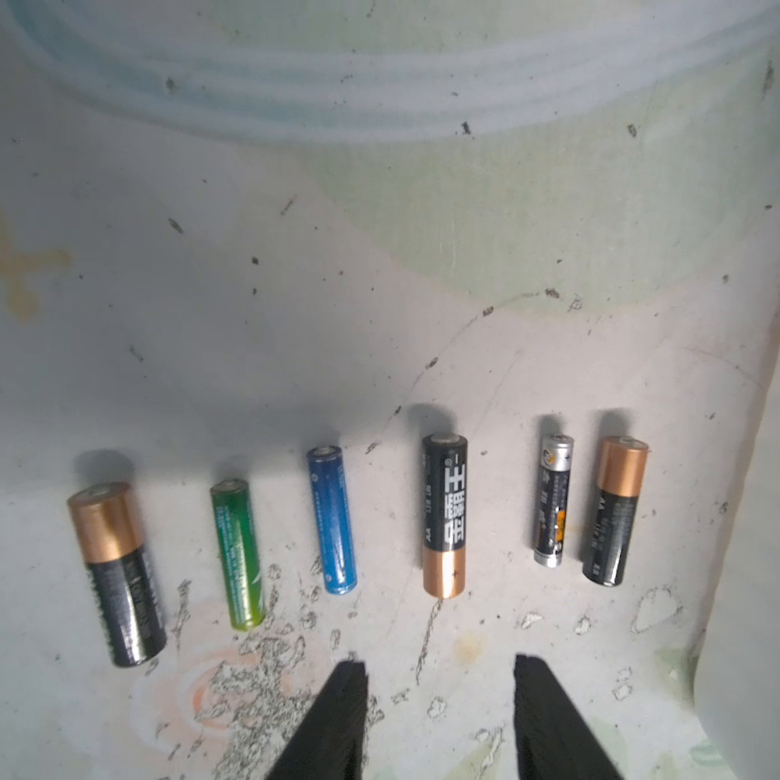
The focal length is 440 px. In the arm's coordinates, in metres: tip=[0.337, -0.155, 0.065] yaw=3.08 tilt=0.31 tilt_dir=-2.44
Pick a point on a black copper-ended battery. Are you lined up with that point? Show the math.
Black copper-ended battery: pixel (104, 518)
Where the gripper would land: (403, 533)
Gap right in the picture ≈ -0.080 m
Gap up in the picture ≈ 0.019 m
Picture right, in the arm's axes = (cos(yaw), sin(yaw)) = (cos(3.08), sin(3.08)) = (-0.998, 0.062)
Picture up, in the arm's axes = (-sin(yaw), cos(yaw)) = (-0.062, -0.998)
Move = gap right · picture right + gap up · picture up = -0.080 · (-0.998, 0.062) + 0.019 · (-0.062, -0.998) = (0.079, -0.024) m
New position = tip + move = (0.337, -0.155) + (0.079, -0.024) = (0.416, -0.179) m
Distance to move = √(0.079² + (-0.024)²) = 0.083 m
Lined up (within 0.02 m)? 0.083 ≥ 0.02, so no
